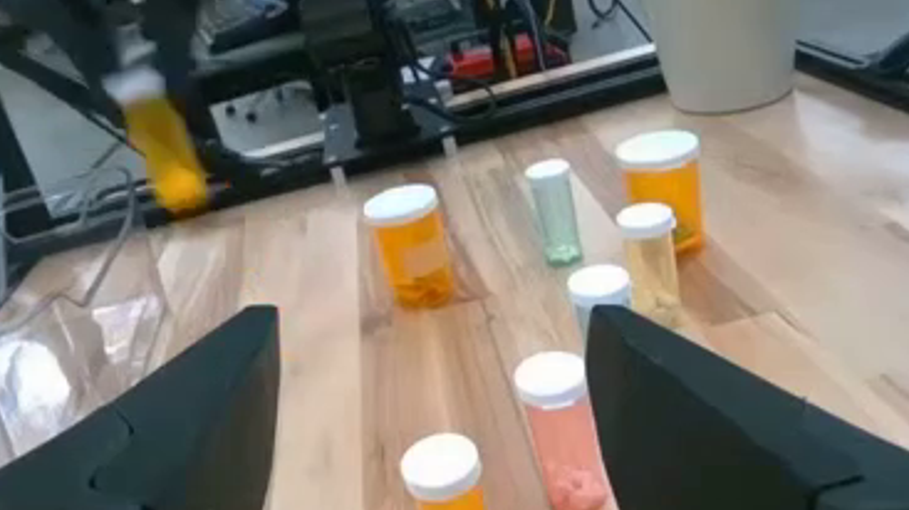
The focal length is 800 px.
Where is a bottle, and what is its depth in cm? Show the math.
Position in the image: (417, 248)
Edge pixels: (396, 185), (424, 306)
Apparent size = sqrt((424 - 396)^2 + (306 - 185)^2) = 124 px
True size: about 8.8 cm
Depth = focal length * true size / apparent size = 800 * 8.8 / 124 = 56.8 cm
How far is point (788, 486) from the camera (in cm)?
6.2
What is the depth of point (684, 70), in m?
0.777
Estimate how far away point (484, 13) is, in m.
2.301
